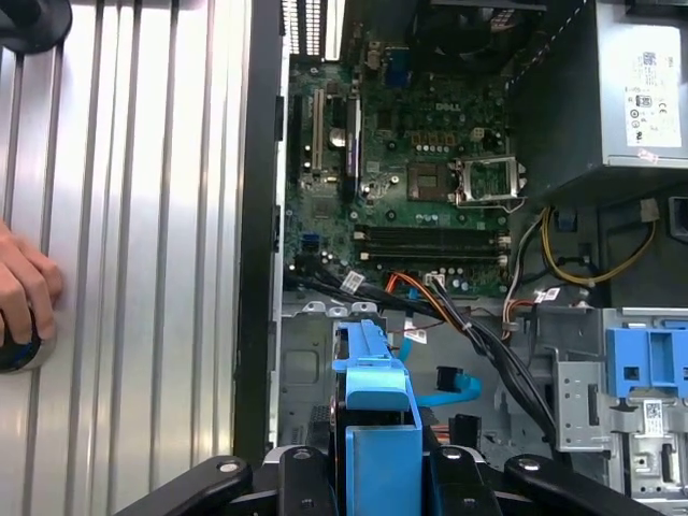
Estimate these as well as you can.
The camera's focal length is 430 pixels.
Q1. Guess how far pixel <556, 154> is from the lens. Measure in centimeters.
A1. It's 37.3 cm away.

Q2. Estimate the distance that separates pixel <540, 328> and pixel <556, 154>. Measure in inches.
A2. Looks like 6.1 in.

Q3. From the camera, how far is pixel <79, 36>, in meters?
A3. 0.459 m from the camera.

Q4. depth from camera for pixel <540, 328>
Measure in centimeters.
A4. It's about 37.4 cm away.

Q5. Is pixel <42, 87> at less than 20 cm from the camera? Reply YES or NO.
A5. NO.

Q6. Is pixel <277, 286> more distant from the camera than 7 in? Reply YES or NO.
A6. YES.

